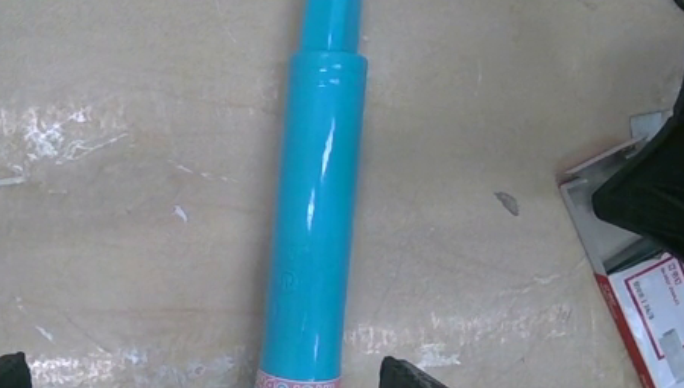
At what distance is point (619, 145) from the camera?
0.319 meters

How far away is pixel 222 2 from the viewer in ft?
0.920

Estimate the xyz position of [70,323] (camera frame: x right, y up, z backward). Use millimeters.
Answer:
(-122, -57, -276)

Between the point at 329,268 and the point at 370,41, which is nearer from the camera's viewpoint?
the point at 329,268

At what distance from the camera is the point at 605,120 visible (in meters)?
0.317

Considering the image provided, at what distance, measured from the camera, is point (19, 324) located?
27.1cm

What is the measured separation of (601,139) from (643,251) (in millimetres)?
55

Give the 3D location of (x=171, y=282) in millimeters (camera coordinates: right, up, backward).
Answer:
(-77, -39, -284)

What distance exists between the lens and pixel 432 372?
1.019 feet

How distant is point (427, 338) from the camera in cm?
30.9

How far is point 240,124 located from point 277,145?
0.060ft

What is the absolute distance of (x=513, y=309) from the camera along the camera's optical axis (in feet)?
1.036

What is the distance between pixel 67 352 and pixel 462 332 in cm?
18.3

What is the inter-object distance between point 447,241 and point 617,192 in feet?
0.231

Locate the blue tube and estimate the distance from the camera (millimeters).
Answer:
(313, 242), 261 millimeters

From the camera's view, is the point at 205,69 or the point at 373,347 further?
the point at 373,347

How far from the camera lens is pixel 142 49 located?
10.83 inches

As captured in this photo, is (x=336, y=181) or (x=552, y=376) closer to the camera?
(x=336, y=181)
